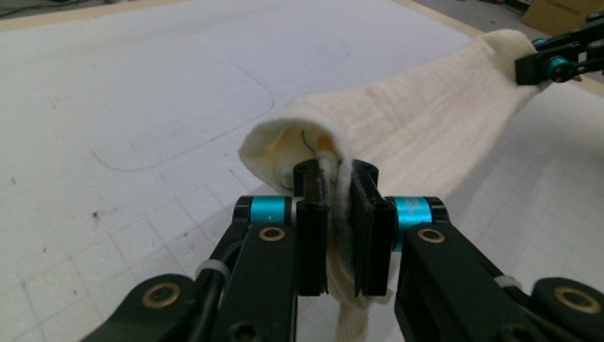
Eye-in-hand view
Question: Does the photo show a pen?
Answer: no

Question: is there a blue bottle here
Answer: no

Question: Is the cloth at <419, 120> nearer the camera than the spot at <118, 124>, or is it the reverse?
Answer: the cloth at <419, 120>

